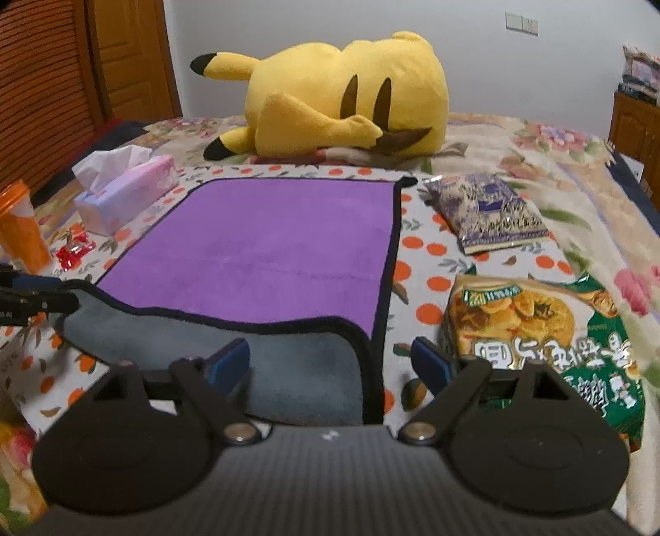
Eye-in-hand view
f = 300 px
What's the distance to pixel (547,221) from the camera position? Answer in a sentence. Looking through the camera, pixel (547,221) is about 33.1cm away.
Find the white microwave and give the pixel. I can't spot any white microwave.
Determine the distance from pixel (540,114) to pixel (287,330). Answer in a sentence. The actual distance between pixel (540,114) and pixel (287,330) is close to 169.4cm.
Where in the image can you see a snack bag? (544,351)
